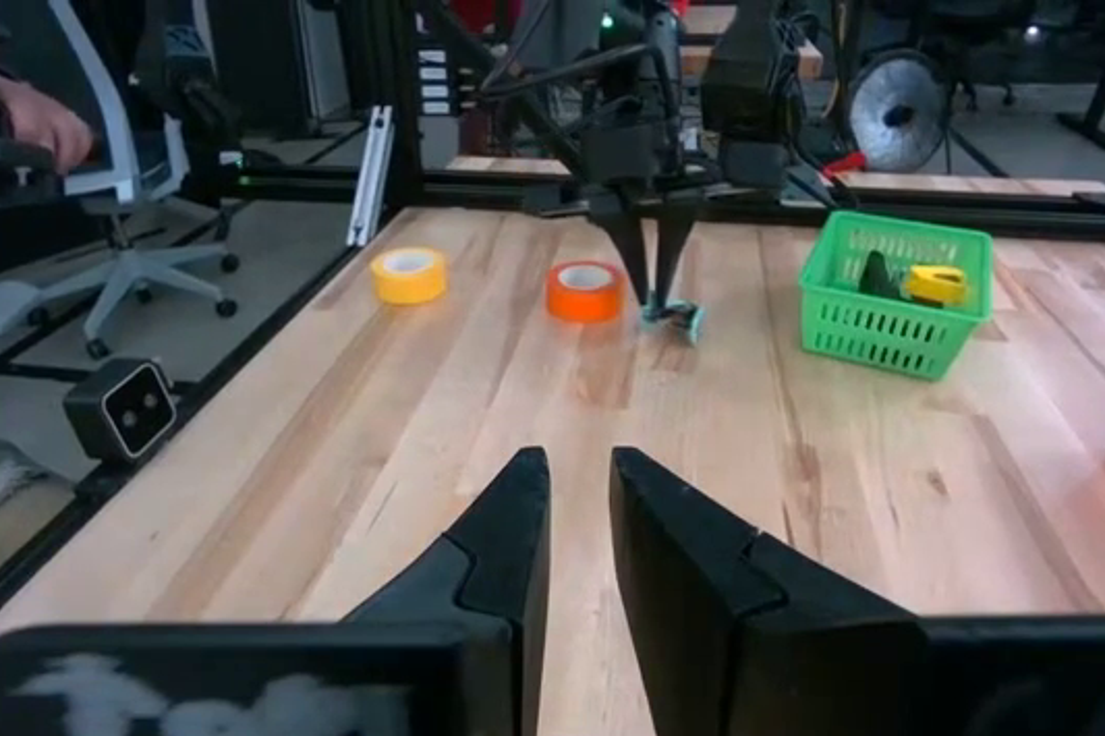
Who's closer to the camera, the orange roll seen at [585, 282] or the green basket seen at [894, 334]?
Pretty sure it's the green basket.
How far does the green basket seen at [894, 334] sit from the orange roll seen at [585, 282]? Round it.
0.22 m
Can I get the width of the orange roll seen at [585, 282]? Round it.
Maybe 0.06 m.
